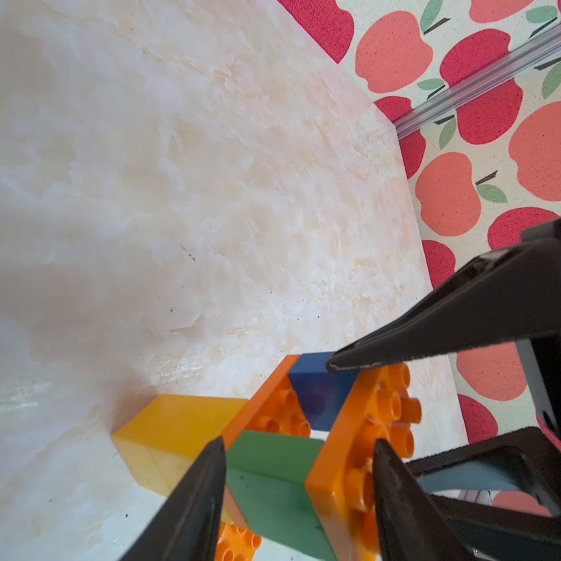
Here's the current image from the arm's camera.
An arrow drawn on the photo from the yellow brick @ x=170, y=427 to the dark blue brick @ x=317, y=396 points which way horizontally, left or right?
A. right
B. left
A

If someone pokes the left side of the yellow brick @ x=170, y=427 from the camera's perspective, does it slide closer or farther with respect to the dark blue brick @ x=317, y=396?
A. closer
B. farther
A

Judging sizes from this photo as if everything were the same distance away, would you overestimate or underestimate the size of the yellow brick @ x=170, y=427 relative to the green brick @ x=273, y=460?
A. underestimate
B. overestimate
A

Suppose a lens blur is added that grows stronger with distance from the camera. Which of the yellow brick @ x=170, y=427 or the green brick @ x=273, y=460 would be less blurred?
A. the green brick
B. the yellow brick
A

